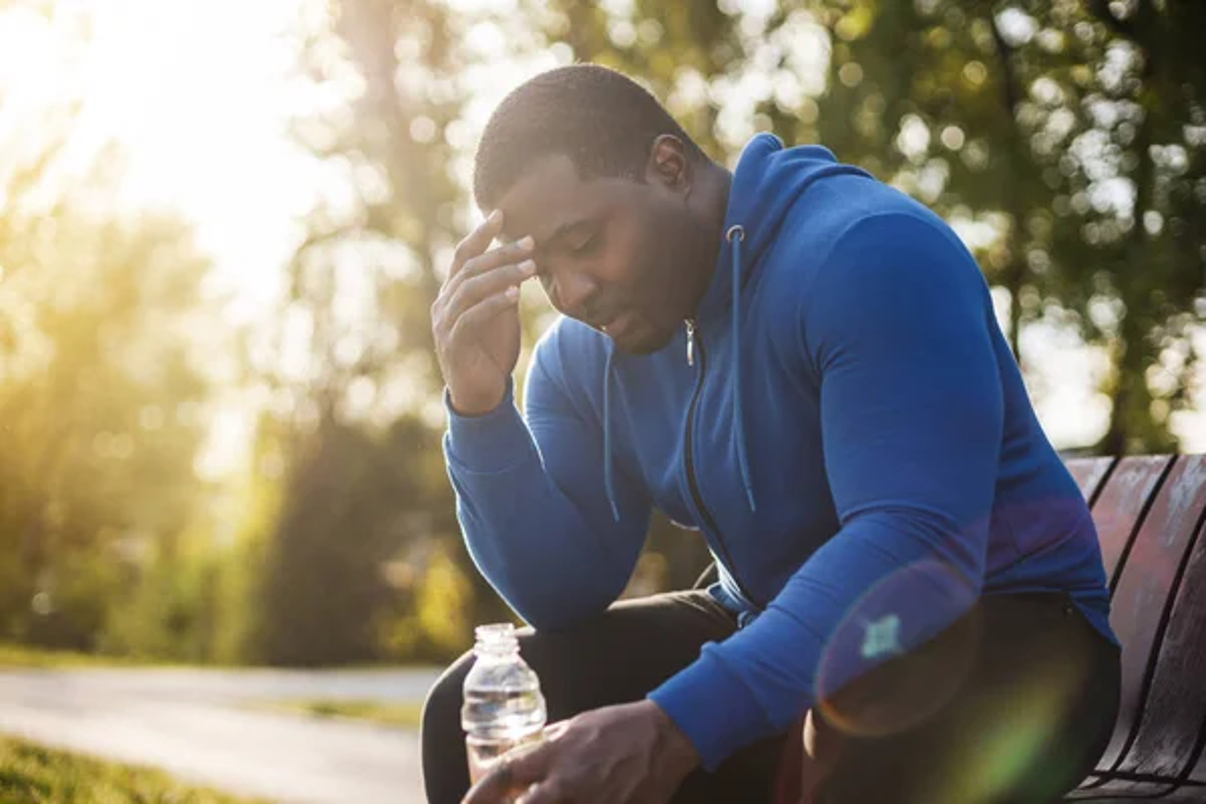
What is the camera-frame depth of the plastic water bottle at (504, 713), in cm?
239.1
